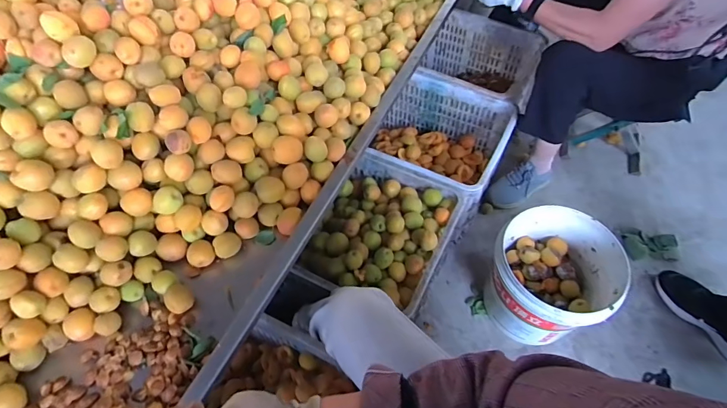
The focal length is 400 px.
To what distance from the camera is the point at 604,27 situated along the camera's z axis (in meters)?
0.88

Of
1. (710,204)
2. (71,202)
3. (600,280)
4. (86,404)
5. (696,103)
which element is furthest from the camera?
(696,103)

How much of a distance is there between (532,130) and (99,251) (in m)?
0.98

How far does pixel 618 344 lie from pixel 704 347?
0.17 meters

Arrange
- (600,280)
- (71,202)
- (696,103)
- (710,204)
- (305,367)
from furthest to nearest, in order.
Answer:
(696,103) > (710,204) > (600,280) > (305,367) > (71,202)

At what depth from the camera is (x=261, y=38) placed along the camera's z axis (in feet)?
2.58

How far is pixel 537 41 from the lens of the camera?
118.6 centimetres

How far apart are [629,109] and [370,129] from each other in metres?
0.66

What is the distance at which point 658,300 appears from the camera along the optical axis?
956 millimetres

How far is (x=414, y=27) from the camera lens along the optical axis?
1.03 m

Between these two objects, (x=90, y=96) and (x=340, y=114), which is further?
(x=340, y=114)

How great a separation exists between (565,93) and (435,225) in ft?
1.51

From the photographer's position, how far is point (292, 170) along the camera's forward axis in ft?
2.37

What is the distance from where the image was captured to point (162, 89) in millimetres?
654

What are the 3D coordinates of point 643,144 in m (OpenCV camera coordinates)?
(0.799, -0.171, 1.149)

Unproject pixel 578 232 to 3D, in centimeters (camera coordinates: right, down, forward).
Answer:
(48.2, 6.5, 90.2)

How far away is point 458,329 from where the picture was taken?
99.5 cm

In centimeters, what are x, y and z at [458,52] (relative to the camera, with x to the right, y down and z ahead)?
(34.3, -54.6, 144.9)

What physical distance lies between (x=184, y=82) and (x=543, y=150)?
3.025 ft

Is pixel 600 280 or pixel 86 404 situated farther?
pixel 600 280

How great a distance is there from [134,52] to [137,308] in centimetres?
41.3

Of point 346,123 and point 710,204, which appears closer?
point 346,123

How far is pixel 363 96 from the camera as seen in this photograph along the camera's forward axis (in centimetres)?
83.7
